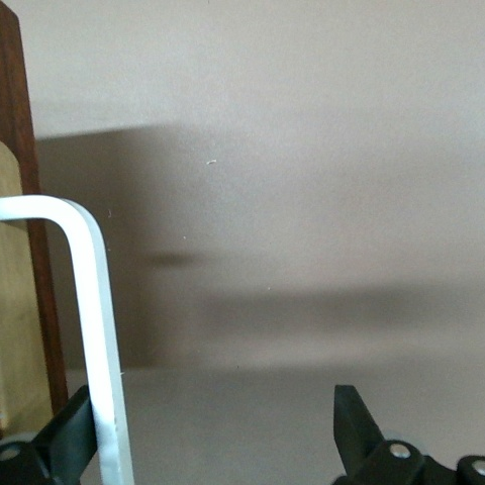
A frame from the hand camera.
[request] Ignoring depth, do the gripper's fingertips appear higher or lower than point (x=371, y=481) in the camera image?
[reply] higher
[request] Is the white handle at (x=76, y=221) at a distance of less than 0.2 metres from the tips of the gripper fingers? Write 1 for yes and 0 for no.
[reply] 1
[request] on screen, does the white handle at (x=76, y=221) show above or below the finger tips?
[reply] above
